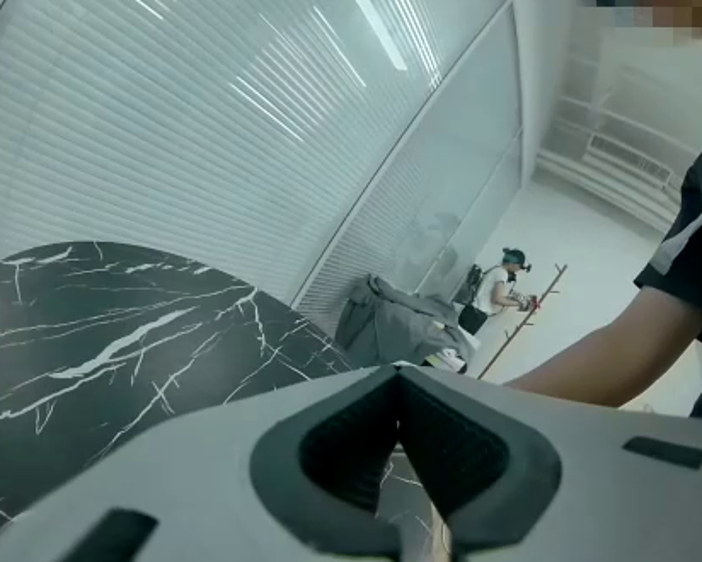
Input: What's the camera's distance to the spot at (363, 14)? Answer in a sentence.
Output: Seen from the camera, the spot at (363, 14) lies at a depth of 47.5 cm.
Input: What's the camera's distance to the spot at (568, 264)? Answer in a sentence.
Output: Seen from the camera, the spot at (568, 264) lies at a depth of 203.6 cm.
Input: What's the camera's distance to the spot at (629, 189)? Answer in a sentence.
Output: Seen from the camera, the spot at (629, 189) lies at a depth of 147.1 cm.
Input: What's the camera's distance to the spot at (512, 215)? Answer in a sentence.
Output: Seen from the camera, the spot at (512, 215) lies at a depth of 237.9 cm.
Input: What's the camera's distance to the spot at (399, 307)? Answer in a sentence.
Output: Seen from the camera, the spot at (399, 307) lies at a depth of 116.0 cm.
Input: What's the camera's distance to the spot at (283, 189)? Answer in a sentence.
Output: Seen from the camera, the spot at (283, 189) lies at a depth of 71.5 cm.
